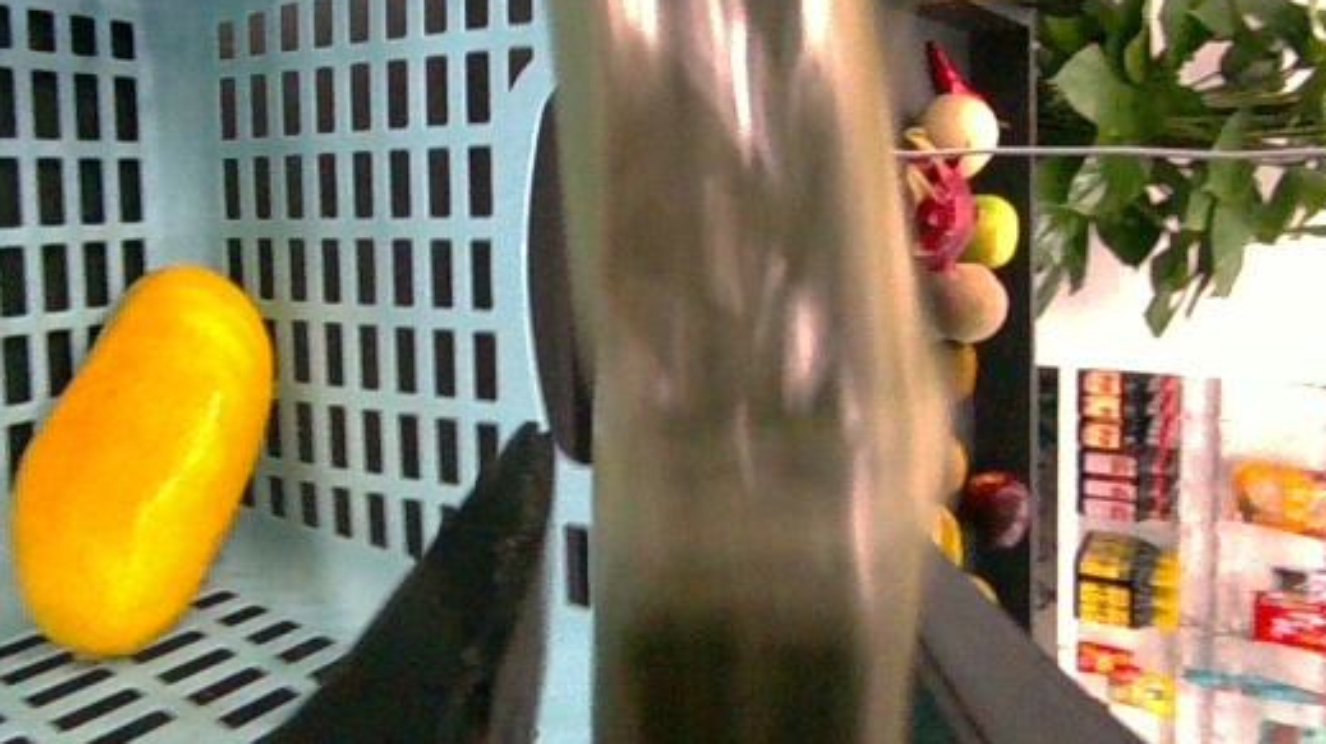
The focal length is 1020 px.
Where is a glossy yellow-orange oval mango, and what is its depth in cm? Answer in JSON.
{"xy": [141, 456], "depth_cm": 29.1}
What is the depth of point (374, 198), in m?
0.320
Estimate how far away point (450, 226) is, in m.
0.306
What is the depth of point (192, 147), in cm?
35.4
